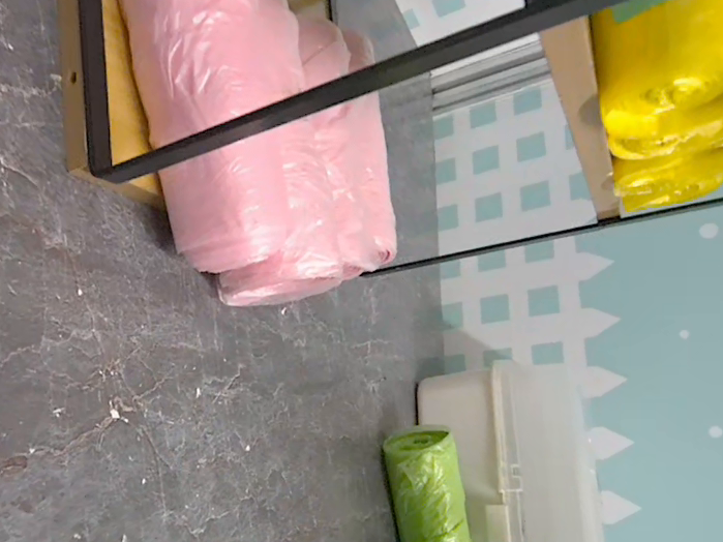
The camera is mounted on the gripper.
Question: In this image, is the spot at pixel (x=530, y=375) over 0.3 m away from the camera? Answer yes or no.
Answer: Yes

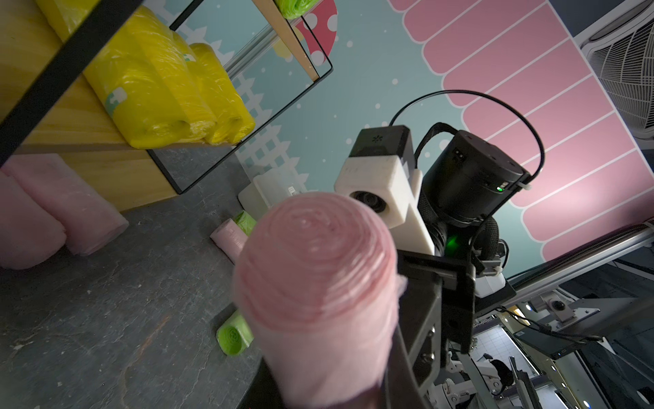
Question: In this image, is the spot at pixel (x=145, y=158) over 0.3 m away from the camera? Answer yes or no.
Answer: Yes

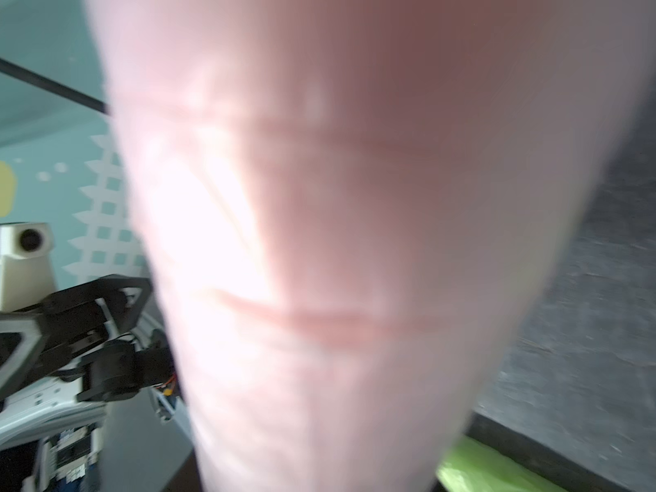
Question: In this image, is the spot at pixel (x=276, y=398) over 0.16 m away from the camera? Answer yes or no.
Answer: No

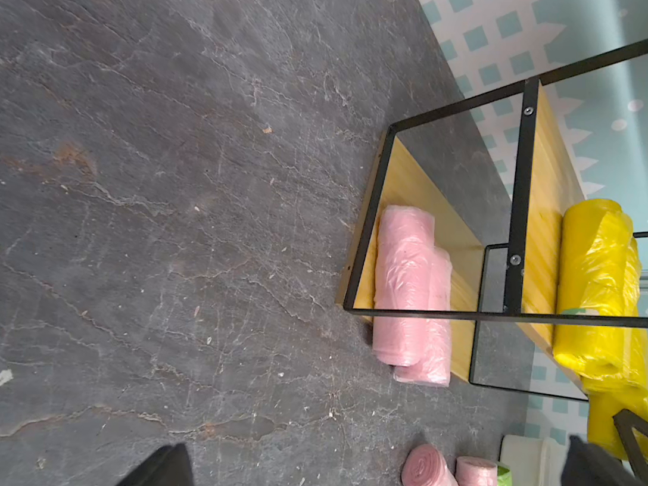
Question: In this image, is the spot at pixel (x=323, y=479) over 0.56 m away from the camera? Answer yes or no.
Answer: No

